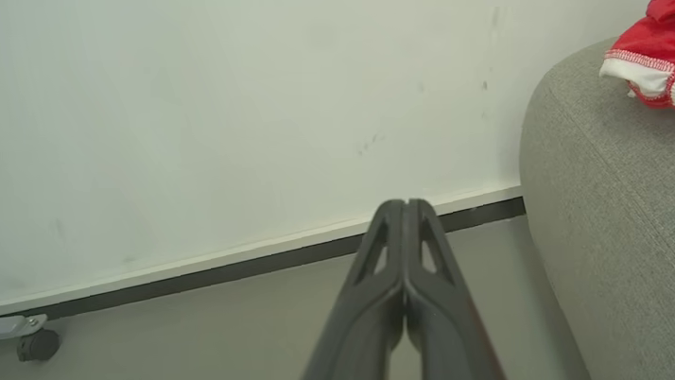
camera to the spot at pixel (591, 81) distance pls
about 0.393 m
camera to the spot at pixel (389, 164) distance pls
about 0.720 m
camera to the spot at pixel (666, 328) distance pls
about 0.236 m
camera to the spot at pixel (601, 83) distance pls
about 0.381 m
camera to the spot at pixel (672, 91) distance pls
about 0.261 m
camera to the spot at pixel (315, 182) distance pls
about 0.757 m
